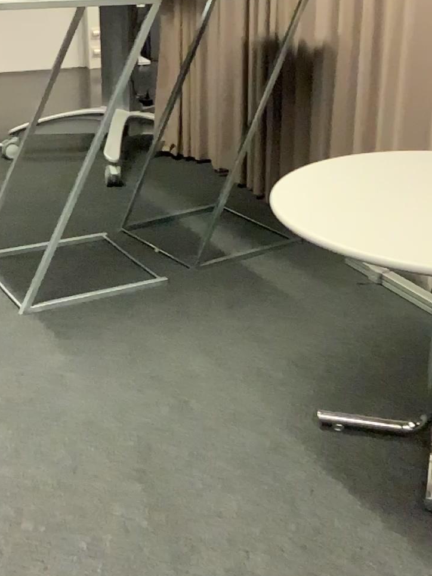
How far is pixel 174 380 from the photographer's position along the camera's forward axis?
9.97 ft

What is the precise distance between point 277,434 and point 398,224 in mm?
791

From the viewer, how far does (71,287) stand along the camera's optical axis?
3.70 meters

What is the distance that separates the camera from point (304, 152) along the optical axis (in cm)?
426

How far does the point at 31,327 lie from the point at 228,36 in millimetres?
2165

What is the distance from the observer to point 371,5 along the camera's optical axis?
3.69 meters

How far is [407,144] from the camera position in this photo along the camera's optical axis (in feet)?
11.8

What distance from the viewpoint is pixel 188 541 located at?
7.55ft

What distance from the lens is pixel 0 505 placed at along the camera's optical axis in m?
2.43

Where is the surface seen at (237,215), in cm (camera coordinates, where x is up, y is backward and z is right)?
(34, -441, 10)

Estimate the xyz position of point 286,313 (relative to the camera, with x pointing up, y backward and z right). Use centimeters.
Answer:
(-9, -348, 26)

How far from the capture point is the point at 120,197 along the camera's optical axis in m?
4.50

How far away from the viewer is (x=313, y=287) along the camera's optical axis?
3.69 meters

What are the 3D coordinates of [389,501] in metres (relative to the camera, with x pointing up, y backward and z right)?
(-0.55, -2.46, 0.44)
